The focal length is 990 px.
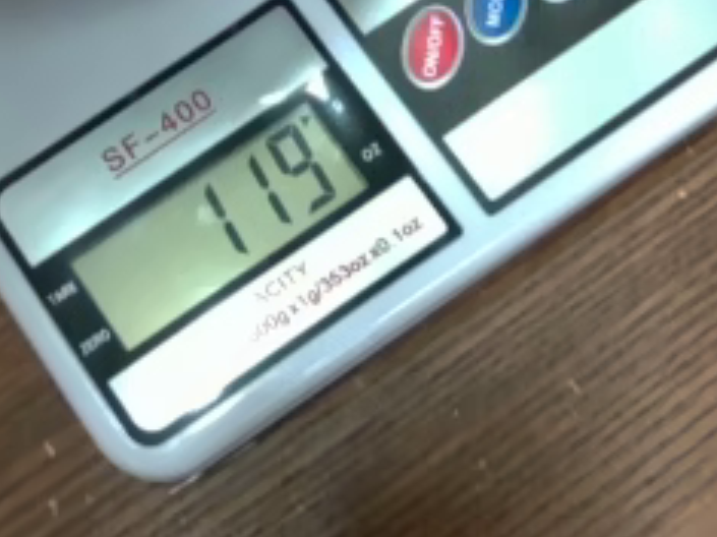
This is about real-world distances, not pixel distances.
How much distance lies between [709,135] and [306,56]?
7.9 centimetres

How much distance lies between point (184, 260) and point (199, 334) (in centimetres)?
1.3

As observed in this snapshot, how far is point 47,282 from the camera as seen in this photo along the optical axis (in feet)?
0.567

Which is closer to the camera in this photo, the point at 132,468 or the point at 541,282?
the point at 132,468

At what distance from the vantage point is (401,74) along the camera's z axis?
0.182 meters

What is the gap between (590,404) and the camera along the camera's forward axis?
0.598 ft

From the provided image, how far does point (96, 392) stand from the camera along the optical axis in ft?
0.556

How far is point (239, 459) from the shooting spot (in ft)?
0.596

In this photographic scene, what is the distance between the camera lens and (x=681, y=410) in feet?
0.596

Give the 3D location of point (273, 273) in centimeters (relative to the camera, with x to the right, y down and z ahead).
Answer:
(-1.5, 0.1, 17.4)

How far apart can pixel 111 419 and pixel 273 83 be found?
67mm

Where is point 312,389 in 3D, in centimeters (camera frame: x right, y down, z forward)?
(-0.8, 2.1, 17.3)

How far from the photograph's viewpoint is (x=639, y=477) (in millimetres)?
179

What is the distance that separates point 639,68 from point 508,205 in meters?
0.035

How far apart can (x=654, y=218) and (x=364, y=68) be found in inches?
2.43

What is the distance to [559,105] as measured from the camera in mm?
182

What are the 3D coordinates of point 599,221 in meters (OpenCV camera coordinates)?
(0.045, -0.009, 0.192)

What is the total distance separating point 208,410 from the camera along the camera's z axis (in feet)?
0.555

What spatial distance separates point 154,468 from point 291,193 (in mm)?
54
